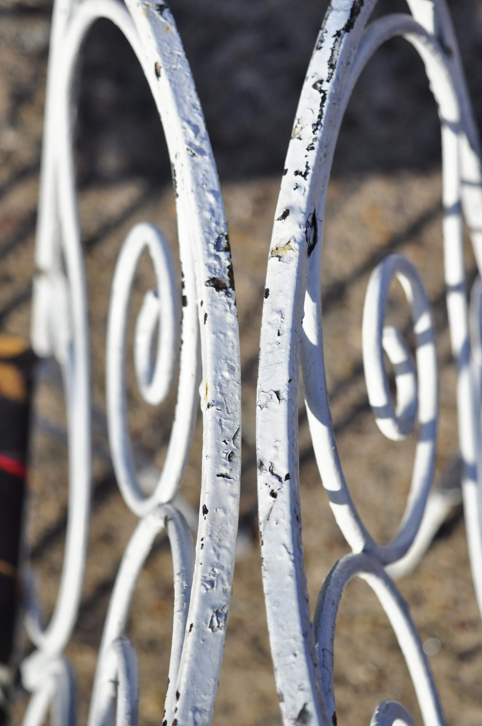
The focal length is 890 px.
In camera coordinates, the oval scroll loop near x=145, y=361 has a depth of 34.1 cm.
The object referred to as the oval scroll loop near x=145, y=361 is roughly 11.0 cm long.
